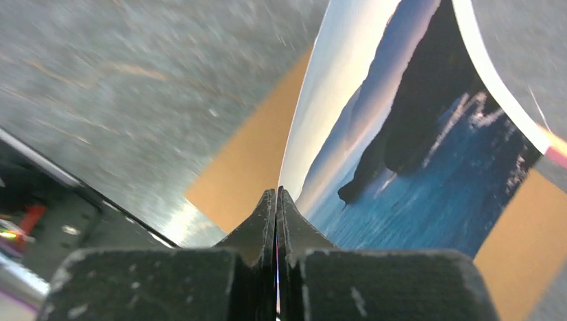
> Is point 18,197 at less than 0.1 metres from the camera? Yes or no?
no
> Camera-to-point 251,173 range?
0.367 metres
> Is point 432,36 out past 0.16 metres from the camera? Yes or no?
yes
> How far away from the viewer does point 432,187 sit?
0.357 metres
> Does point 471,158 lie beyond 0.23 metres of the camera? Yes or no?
yes
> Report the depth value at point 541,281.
0.353 metres
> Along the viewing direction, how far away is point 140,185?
0.366 metres
